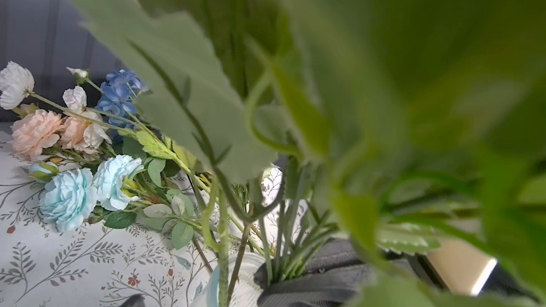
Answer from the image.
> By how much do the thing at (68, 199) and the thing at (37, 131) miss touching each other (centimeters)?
5.9
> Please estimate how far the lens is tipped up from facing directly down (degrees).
65
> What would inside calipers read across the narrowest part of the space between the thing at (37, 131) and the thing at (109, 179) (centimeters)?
8.4
